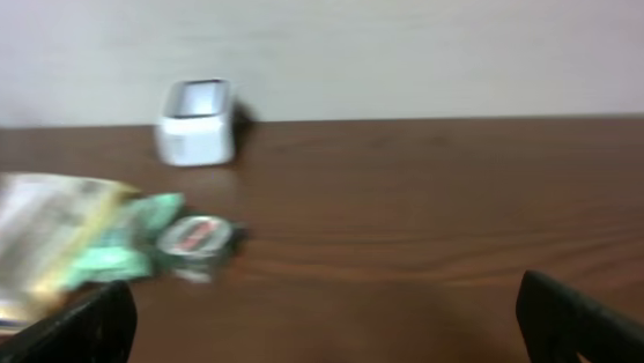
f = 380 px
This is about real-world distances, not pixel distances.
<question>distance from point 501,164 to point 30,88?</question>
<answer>roughly 76.1 cm</answer>
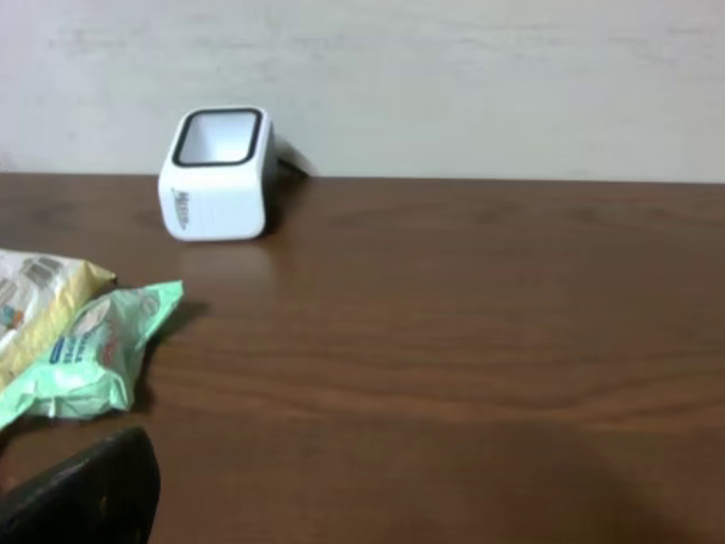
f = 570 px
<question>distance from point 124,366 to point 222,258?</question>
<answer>roughly 15.8 cm</answer>
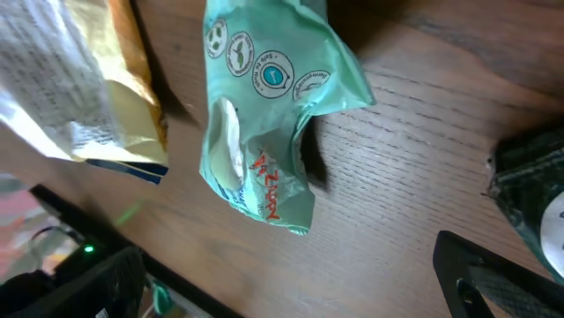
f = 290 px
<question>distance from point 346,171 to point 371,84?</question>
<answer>roughly 4.8 cm</answer>
